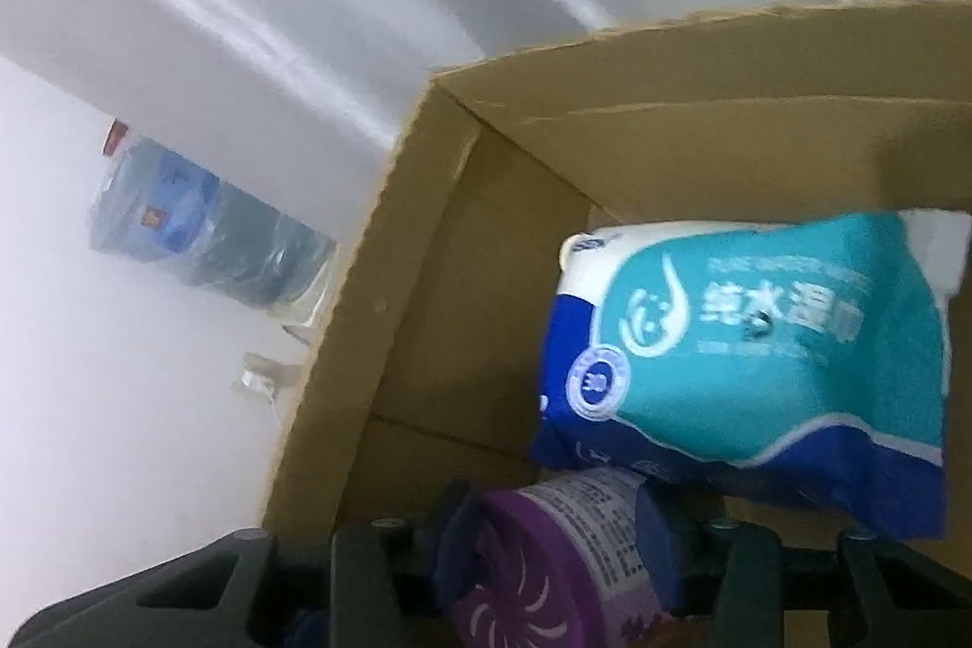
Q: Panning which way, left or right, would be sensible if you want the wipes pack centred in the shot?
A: right
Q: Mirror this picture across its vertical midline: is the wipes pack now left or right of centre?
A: left
